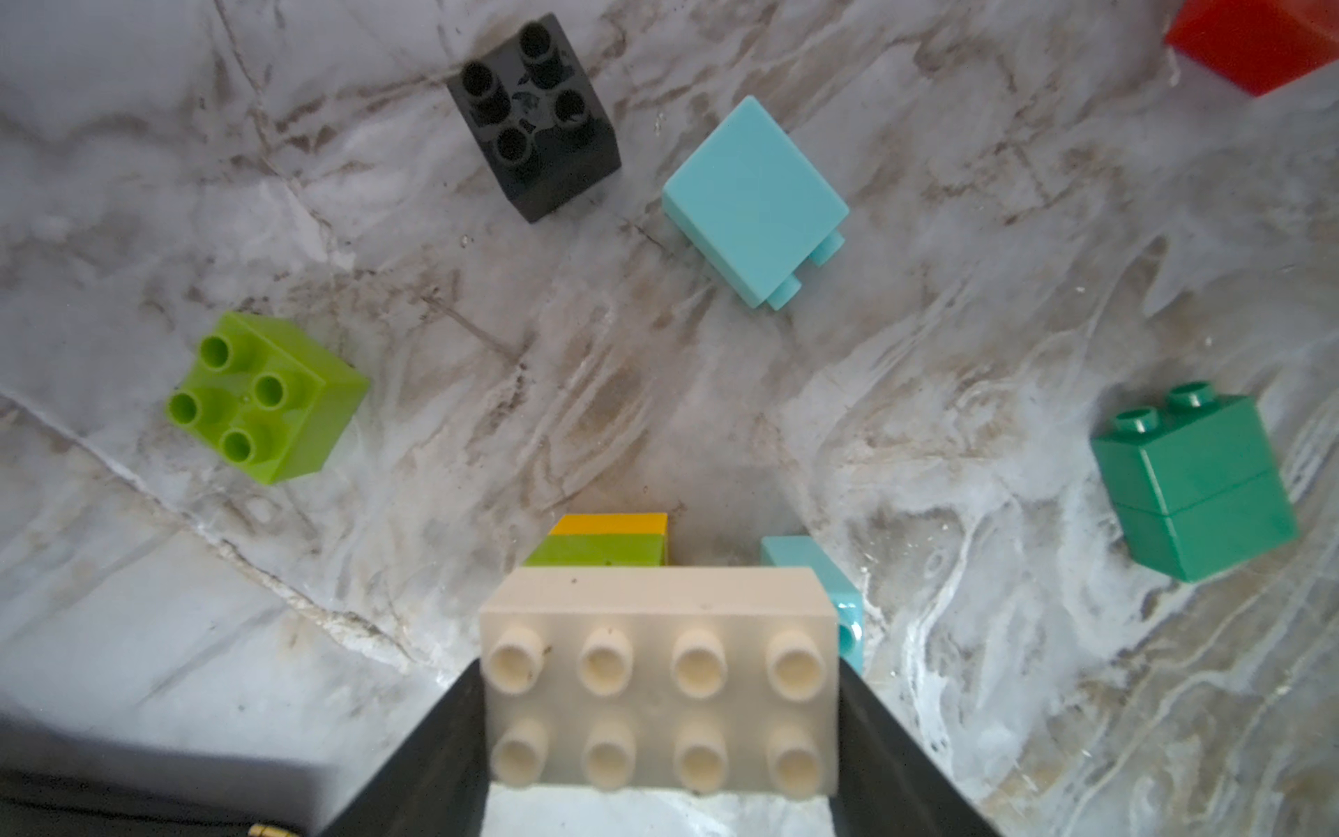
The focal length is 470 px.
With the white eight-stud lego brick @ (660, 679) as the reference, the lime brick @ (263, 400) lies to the left in the picture.
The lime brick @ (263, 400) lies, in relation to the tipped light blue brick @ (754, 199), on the left side of it in the image.
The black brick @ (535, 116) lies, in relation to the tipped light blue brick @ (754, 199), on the left side of it in the image.
